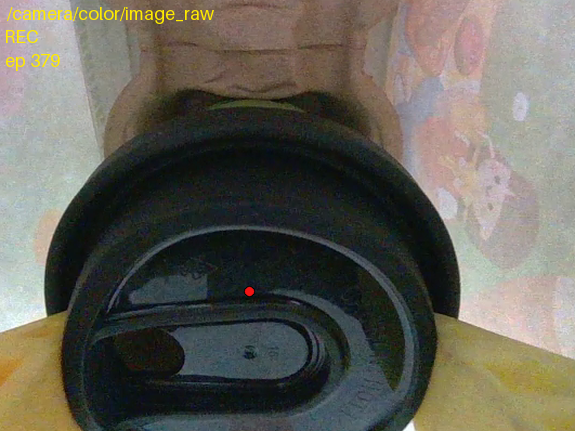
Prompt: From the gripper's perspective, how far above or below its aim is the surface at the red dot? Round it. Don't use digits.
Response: up by two centimetres

